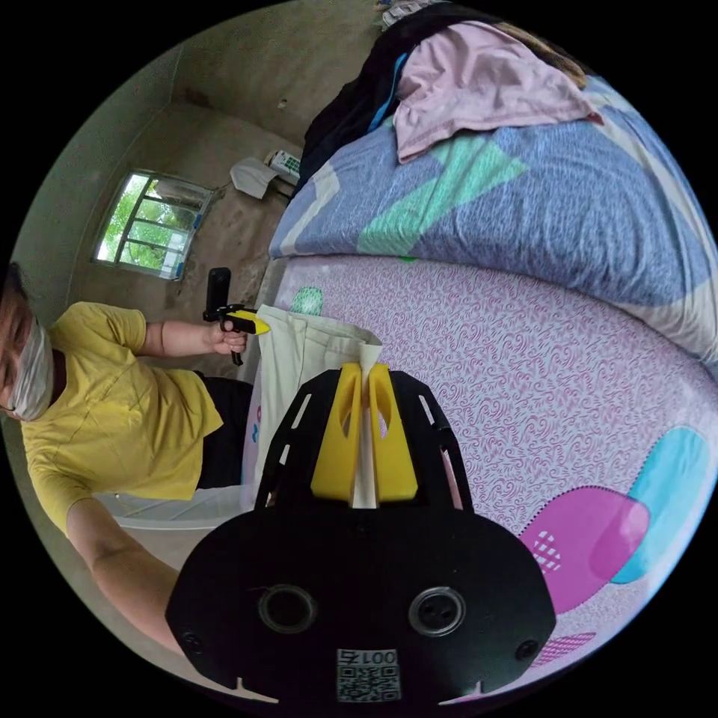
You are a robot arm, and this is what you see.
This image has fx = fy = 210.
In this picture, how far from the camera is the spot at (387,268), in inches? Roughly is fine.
14 inches

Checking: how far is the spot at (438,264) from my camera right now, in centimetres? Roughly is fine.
29 centimetres

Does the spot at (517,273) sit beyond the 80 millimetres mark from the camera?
yes

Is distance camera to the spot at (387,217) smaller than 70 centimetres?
yes

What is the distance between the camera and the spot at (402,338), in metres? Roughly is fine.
0.33 metres

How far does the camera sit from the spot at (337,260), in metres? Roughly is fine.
0.47 metres

